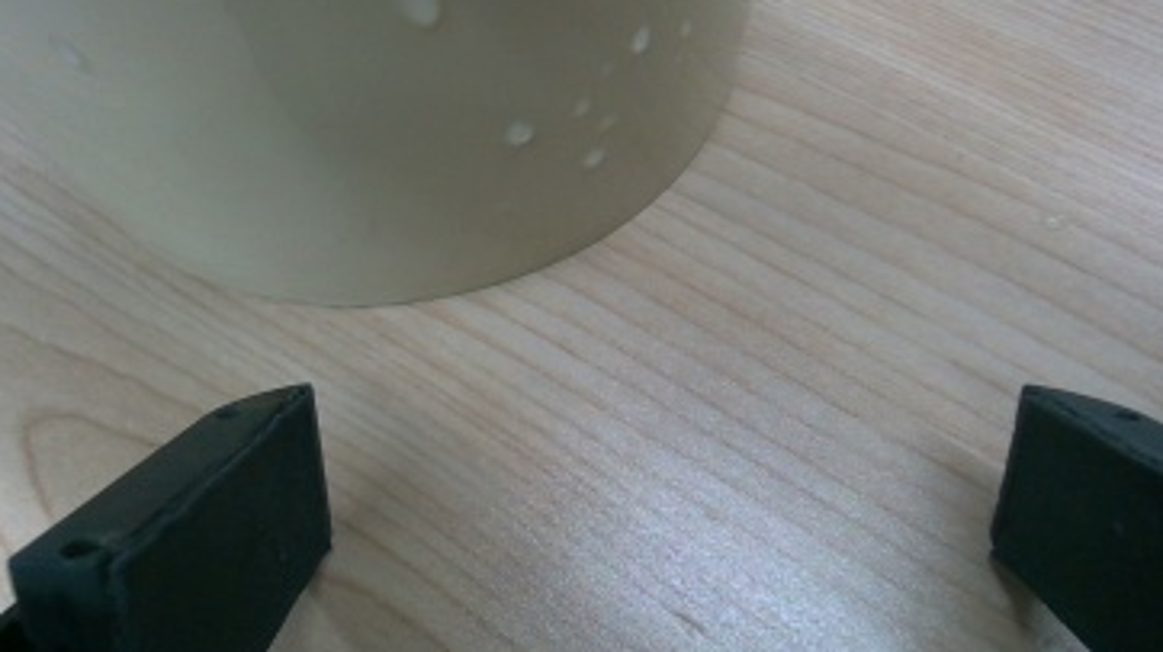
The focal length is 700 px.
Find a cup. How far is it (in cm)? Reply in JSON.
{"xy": [361, 142], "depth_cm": 8.0}
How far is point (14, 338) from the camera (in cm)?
11.2
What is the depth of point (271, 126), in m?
0.076
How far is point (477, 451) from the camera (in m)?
0.104
